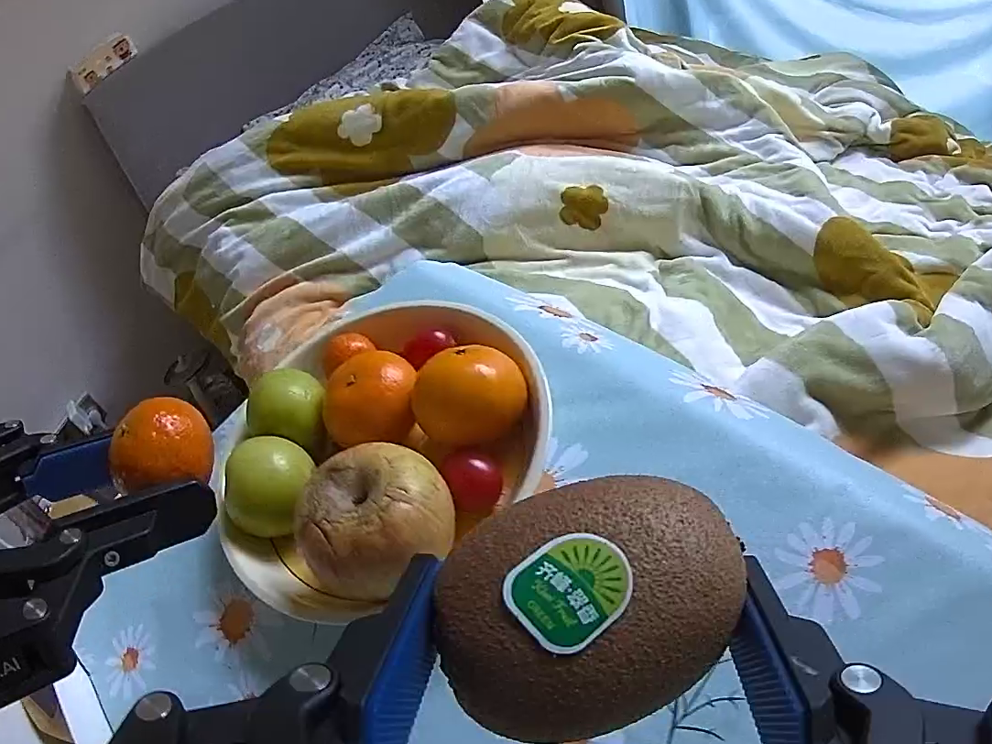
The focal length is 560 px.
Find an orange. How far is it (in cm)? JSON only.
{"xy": [469, 398], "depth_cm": 26.7}
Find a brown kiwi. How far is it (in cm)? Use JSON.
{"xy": [688, 571], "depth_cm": 9.5}
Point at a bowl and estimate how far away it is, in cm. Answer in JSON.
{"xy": [270, 567], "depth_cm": 26.1}
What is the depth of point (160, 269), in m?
0.832
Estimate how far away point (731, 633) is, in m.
0.099
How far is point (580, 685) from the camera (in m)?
0.087
